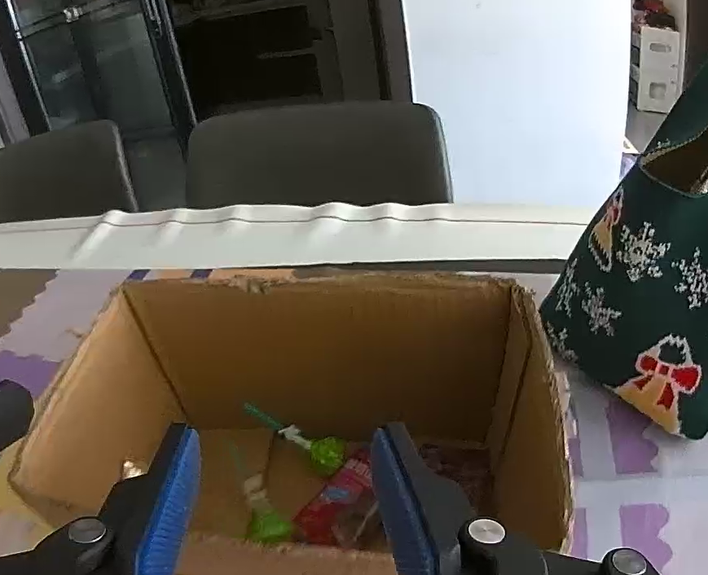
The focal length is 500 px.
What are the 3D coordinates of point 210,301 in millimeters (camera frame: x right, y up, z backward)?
(-81, -8, -277)

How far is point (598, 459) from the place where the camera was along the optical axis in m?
0.319

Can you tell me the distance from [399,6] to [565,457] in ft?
4.023

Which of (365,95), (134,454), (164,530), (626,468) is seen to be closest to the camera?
(164,530)

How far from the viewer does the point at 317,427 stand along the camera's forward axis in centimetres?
34.1

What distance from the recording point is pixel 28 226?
0.743 metres

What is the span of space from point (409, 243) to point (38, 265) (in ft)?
1.717

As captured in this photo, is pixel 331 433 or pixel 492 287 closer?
pixel 492 287

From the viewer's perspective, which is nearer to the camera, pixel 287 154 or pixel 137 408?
pixel 137 408

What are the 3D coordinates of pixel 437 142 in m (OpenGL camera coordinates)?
(0.111, 0.186, -0.628)

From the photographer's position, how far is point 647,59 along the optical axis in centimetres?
265.3

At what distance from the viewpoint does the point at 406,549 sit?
0.280 feet

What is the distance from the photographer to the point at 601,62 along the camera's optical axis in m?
1.111

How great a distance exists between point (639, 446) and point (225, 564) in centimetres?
30.6

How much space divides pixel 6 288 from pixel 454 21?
1.147 metres

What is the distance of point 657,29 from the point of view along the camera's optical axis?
251.0 centimetres

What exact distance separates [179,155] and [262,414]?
155.4cm

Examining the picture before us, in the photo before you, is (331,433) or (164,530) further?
(331,433)

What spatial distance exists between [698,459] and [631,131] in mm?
2929

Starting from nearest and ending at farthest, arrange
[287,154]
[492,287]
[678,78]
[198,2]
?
[492,287]
[287,154]
[678,78]
[198,2]

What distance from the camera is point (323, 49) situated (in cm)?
149.4

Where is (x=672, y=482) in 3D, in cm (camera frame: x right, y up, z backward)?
(23.6, -13.6, -29.1)

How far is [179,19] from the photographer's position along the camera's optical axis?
3.028 metres
